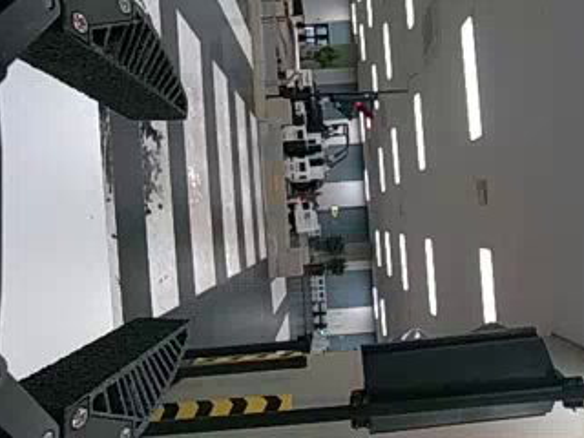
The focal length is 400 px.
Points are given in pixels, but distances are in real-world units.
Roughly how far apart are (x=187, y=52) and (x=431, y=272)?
15.772 ft

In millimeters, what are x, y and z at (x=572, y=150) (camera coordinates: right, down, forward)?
(1839, -451, 2413)

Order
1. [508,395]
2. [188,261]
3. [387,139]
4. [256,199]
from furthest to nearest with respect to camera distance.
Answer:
[387,139], [256,199], [188,261], [508,395]

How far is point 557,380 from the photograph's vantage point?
1.382 metres

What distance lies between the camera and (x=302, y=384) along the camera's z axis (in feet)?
8.085

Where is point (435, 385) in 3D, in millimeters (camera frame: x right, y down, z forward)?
(539, 630, 1442)

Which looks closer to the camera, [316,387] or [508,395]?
[508,395]

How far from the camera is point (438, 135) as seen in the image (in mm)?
5353

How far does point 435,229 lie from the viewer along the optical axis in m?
5.891

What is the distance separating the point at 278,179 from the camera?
7609 millimetres

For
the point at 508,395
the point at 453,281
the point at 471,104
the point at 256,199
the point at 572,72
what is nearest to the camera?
the point at 508,395

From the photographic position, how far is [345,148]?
12126 millimetres

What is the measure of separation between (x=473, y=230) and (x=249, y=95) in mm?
3728

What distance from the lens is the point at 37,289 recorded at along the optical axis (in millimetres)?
474

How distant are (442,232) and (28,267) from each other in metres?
5.630

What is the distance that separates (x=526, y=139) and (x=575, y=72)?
0.741m

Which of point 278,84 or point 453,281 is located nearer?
point 453,281

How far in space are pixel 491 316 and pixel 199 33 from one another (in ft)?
13.046

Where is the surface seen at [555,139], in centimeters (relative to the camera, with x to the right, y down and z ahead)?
(183.9, -55.6, 257.7)

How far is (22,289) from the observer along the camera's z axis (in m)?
0.452

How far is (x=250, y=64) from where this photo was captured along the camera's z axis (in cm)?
630.0

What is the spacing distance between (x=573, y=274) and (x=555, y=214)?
44.7cm

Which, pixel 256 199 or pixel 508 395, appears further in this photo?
pixel 256 199
